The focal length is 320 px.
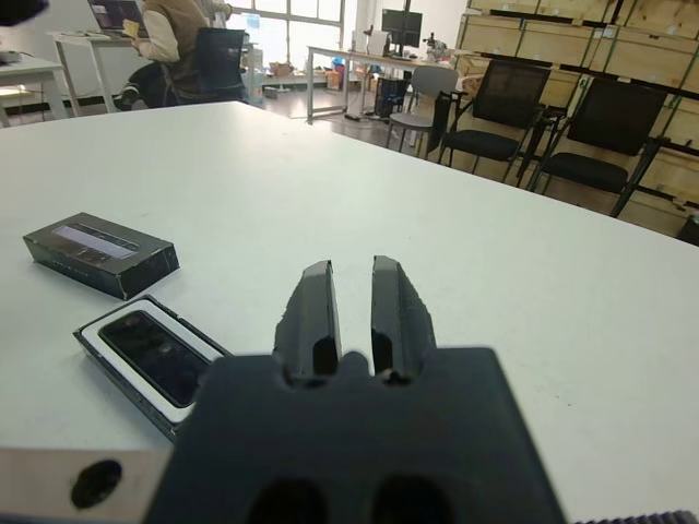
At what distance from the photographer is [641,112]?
173.3 cm

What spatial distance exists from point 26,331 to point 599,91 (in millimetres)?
2531

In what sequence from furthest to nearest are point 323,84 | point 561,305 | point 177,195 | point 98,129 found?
1. point 323,84
2. point 98,129
3. point 177,195
4. point 561,305

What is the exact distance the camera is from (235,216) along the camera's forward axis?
15.38 inches

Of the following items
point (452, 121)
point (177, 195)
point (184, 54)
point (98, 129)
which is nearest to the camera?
point (177, 195)

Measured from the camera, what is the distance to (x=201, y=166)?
1.666 ft

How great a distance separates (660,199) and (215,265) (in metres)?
2.537

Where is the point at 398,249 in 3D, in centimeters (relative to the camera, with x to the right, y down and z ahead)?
(4.2, -3.5, 36.9)

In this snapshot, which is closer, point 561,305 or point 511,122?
point 561,305

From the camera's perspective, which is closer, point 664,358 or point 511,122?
point 664,358

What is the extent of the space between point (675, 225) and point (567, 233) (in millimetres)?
2158

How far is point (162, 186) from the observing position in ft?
1.427

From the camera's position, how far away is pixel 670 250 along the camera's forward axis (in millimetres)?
445

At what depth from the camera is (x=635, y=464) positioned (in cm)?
19.5

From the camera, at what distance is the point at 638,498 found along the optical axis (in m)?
0.178

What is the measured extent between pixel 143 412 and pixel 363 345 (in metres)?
0.142

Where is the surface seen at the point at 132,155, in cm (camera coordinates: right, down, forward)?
(-36.2, -19.8, 51.1)

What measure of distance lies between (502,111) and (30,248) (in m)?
2.514

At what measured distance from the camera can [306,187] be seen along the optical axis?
49.0 centimetres

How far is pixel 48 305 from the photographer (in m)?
0.243

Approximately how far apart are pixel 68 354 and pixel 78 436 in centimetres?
6.7

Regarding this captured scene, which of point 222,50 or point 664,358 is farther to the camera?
point 222,50

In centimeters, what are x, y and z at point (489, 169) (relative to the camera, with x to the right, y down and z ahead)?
(93.5, -80.0, 235.0)
